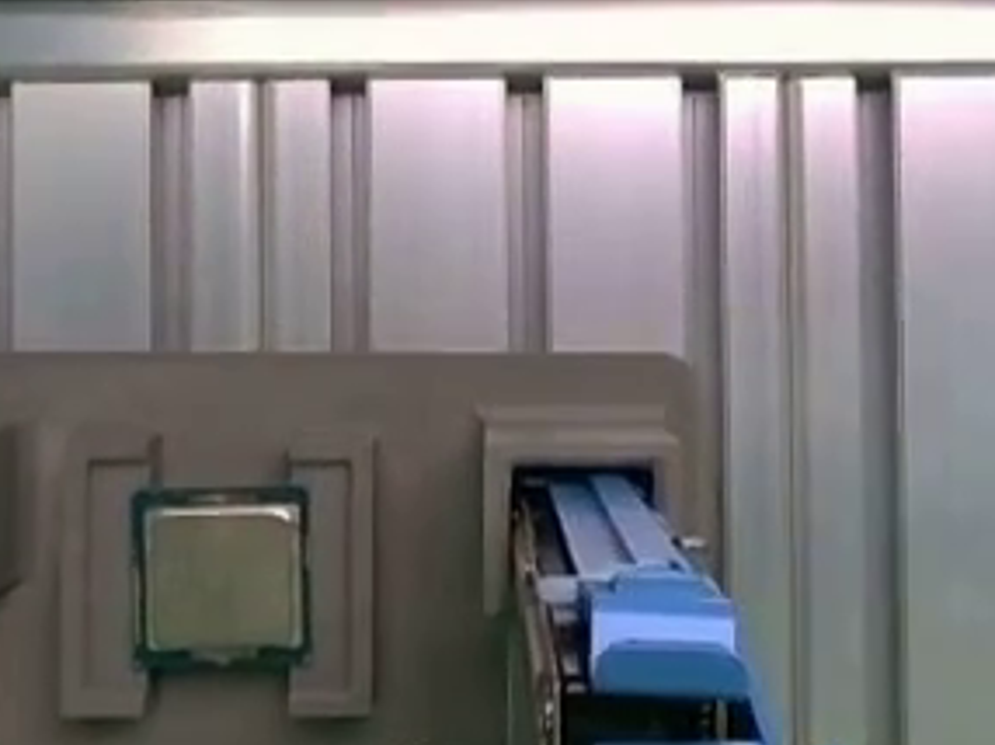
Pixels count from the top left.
Ignore everything else; how wide is the small square chip? Reply in plain English.
Width-wise, the small square chip comes in at 3.4 centimetres.
